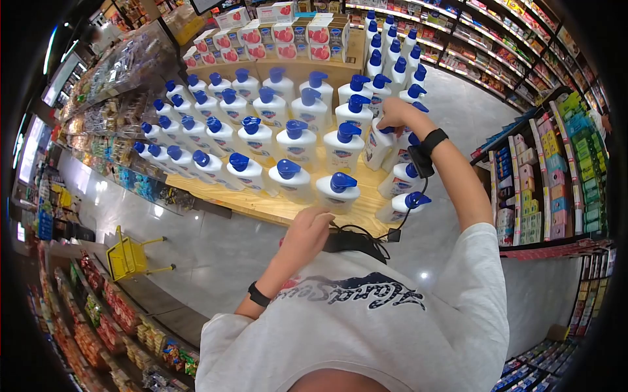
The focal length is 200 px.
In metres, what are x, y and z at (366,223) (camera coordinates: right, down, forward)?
(0.159, 0.090, 0.611)

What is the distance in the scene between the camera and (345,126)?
1.444ft

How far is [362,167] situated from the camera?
65.1 cm

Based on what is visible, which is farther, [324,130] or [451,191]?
[324,130]

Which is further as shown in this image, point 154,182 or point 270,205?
point 154,182

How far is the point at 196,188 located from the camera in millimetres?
691

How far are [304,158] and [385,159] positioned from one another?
0.270 meters

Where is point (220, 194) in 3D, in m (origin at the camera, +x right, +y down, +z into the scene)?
(-0.338, 0.002, 0.657)

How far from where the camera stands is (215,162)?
47.7 centimetres

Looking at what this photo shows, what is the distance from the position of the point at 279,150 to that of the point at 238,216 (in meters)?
1.125

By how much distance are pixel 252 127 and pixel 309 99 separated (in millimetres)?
164

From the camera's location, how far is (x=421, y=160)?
1.111 ft

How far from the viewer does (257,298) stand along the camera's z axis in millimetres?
352

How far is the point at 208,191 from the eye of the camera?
67.9cm

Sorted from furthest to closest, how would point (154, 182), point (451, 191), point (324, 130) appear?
1. point (154, 182)
2. point (324, 130)
3. point (451, 191)

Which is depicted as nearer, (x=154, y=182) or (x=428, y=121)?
(x=428, y=121)

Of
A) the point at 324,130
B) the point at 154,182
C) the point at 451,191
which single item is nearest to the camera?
the point at 451,191

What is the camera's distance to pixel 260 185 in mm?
540

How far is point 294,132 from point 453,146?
0.340 meters

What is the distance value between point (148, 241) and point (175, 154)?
71.85 inches

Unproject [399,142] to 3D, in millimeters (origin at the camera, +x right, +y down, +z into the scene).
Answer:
(222, -137, 489)

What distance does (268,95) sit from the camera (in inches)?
19.34

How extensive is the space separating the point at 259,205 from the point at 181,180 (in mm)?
388
